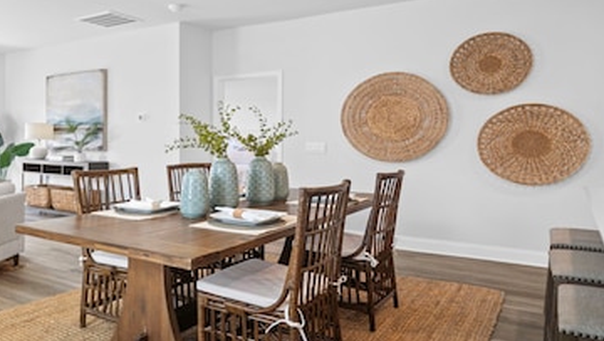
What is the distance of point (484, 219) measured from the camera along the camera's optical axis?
4718mm

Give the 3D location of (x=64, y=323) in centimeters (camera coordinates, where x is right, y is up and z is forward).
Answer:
(-142, -91, 277)

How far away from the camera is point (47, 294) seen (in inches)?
128

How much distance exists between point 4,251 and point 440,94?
160 inches

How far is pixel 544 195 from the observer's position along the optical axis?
4.50 meters

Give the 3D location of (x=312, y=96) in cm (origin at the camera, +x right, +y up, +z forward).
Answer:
(10, 82, 538)

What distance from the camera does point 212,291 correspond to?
214 cm

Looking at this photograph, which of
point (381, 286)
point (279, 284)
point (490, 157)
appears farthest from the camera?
point (490, 157)

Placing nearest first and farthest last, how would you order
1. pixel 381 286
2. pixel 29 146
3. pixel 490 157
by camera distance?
pixel 381 286 → pixel 490 157 → pixel 29 146

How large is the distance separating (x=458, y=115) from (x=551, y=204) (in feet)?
3.46

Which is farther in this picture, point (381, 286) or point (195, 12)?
point (195, 12)

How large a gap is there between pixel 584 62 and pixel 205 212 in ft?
11.4

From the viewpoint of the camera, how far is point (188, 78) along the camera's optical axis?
18.3 feet

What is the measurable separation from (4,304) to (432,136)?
385 cm

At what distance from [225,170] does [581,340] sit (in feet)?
5.72

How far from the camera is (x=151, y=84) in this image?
574cm

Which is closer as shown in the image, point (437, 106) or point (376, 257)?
point (376, 257)

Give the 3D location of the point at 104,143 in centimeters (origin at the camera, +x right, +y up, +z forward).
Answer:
(-267, 36, 623)

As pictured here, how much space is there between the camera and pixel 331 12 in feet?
17.0

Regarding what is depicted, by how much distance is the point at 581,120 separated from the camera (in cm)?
434

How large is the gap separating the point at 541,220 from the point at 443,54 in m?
1.68

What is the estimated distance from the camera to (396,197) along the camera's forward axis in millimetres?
3059

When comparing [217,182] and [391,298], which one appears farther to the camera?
[391,298]
